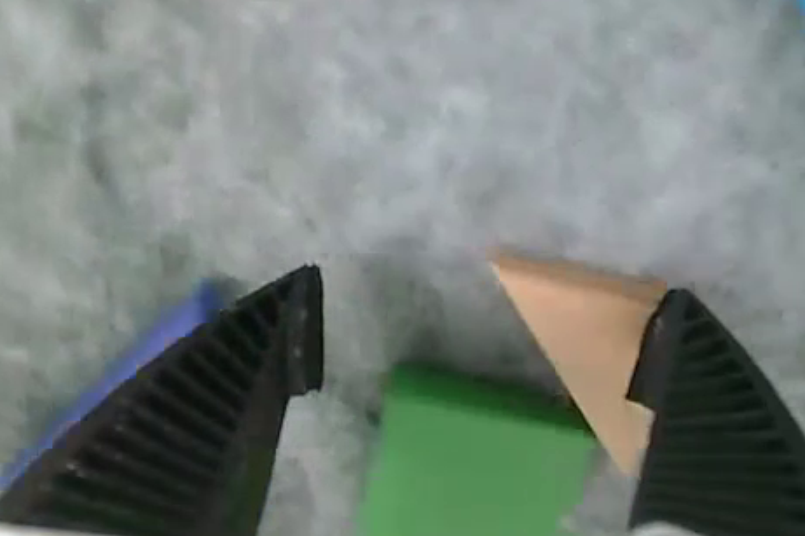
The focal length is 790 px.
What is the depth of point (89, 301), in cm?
14.8
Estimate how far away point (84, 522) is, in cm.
7.8
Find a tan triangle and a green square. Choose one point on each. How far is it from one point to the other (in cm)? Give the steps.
Tan triangle: pixel (587, 316), depth ≈ 12.8 cm
Green square: pixel (482, 465), depth ≈ 14.4 cm
Difference in the image plane ≈ 3.3 cm
Depth difference = 14.4 - 12.8 = 1.6 cm
Distance = √(difference in the image plane² + depth difference²) = √(3.3² + 1.6²) = 3.7 cm
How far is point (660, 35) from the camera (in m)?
0.12
